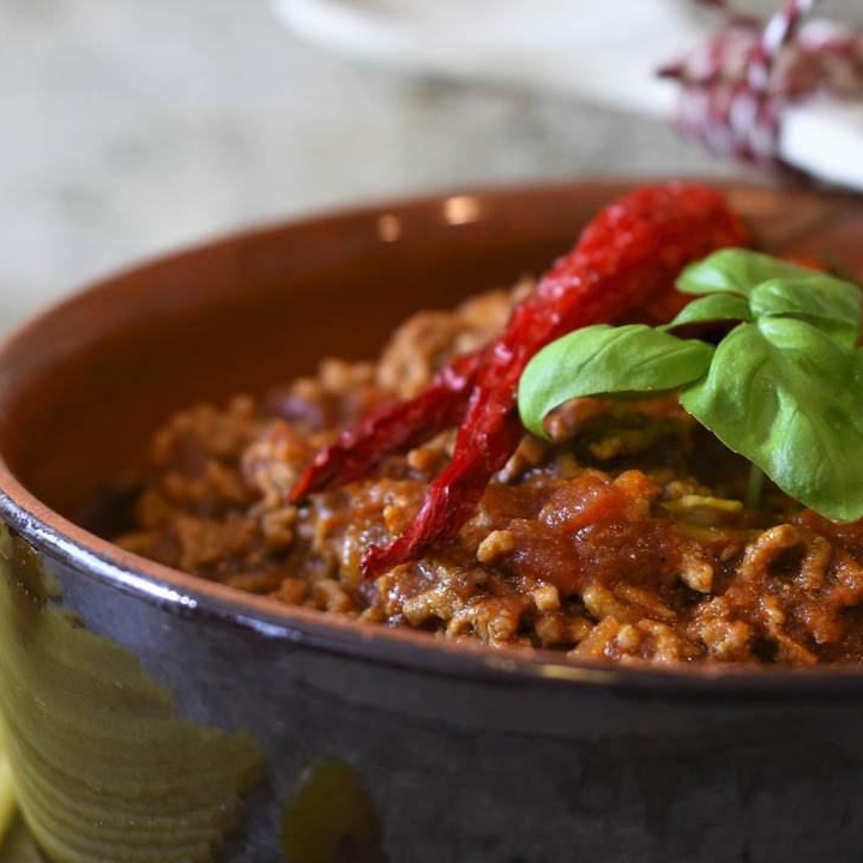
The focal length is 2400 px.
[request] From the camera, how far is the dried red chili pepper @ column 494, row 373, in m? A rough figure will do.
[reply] 0.26m.
